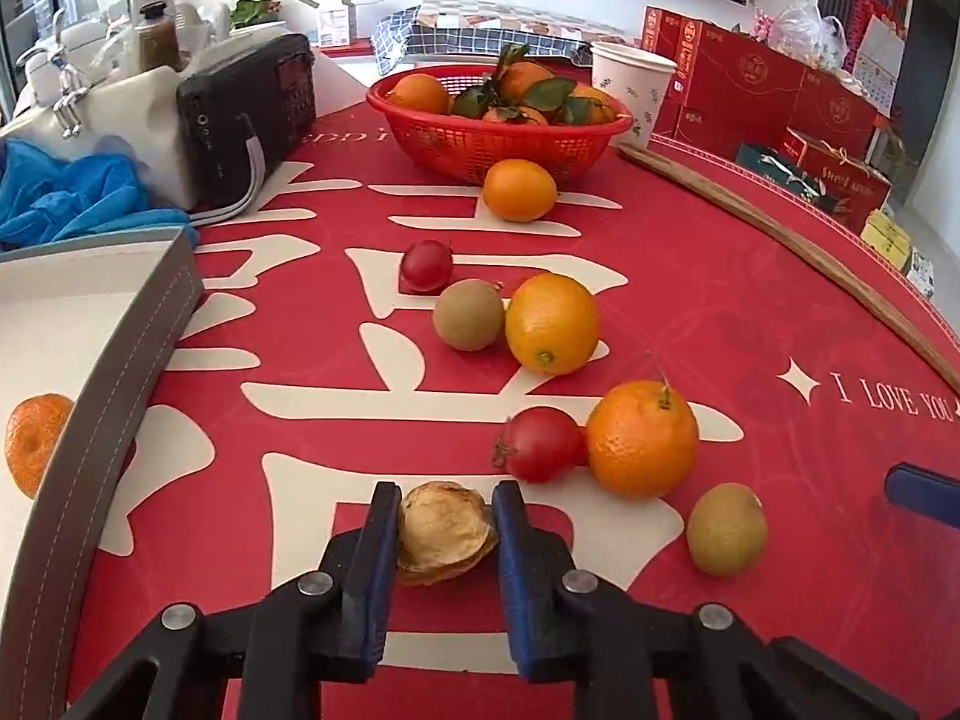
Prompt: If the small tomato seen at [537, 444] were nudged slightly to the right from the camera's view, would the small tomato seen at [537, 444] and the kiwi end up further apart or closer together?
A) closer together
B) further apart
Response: A

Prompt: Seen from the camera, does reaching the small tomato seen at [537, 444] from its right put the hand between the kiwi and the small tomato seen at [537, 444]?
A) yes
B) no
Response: A

